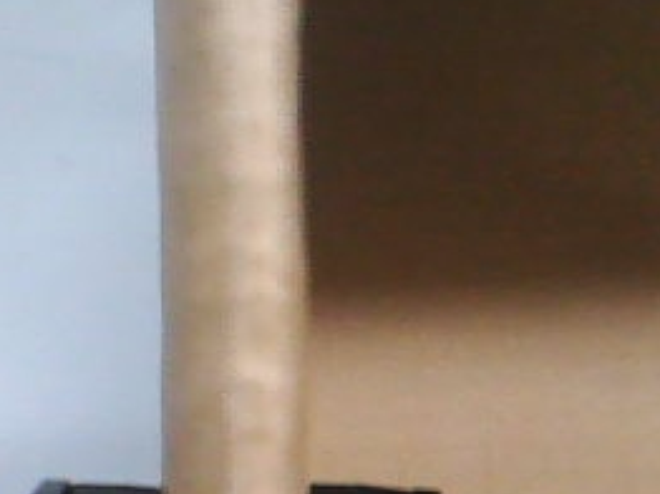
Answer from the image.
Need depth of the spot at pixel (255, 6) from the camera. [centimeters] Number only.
9.2
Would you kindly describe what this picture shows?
It is a blurry close-up of a pale tan, wood-like vertical strip, with a plain light bluish area to its left, a dark brown area above a tan area to its right, and black parts at the bottom edge.
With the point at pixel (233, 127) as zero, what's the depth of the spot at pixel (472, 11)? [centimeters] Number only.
23.4
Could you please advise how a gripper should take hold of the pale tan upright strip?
Close the jaws gently on its left and right sides, keeping them level, and check the hold before moving.
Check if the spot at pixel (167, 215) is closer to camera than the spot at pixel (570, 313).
yes
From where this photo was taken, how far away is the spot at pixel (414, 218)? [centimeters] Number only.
31.4
